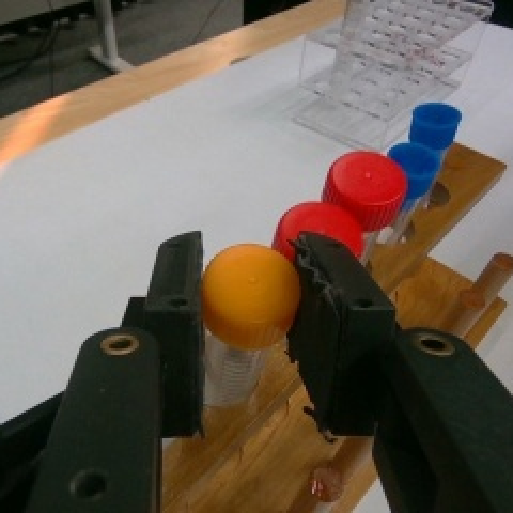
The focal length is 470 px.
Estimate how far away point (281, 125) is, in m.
0.387
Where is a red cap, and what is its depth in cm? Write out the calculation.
Location: (366, 178)
Endpoints: (334, 162), (398, 208)
Span in pixels = √((398 - 334)² + (208 - 162)²) = 79 px
Actual span ≈ 2.1 cm
Depth = focal length · actual span / span in pixels = 470 · 2.1 / 79 = 12.5 cm
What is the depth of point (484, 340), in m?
0.242
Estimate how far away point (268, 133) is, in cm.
37.9
